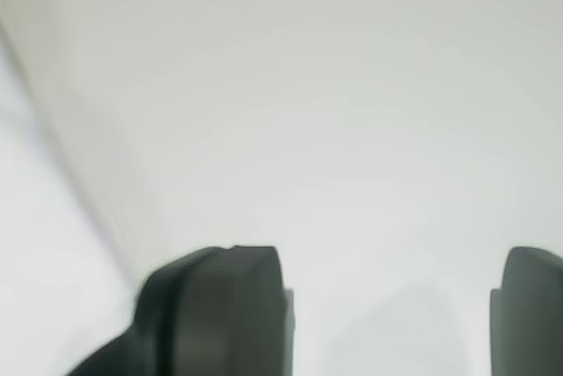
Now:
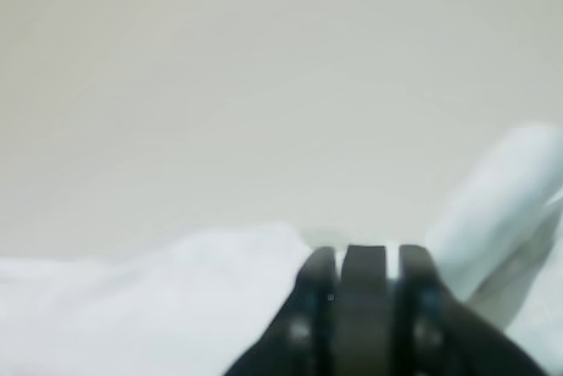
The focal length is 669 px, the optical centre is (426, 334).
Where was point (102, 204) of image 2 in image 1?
out of view
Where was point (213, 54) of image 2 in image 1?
out of view
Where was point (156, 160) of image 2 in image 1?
out of view
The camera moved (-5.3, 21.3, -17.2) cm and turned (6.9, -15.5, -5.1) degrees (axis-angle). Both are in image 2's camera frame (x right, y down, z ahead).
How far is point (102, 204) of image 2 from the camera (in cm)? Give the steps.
In image 1: out of view, so can't triangulate
Depth ≈ 32.2 cm
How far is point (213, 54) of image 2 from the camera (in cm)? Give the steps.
In image 1: out of view, so can't triangulate
Depth ≈ 33.1 cm
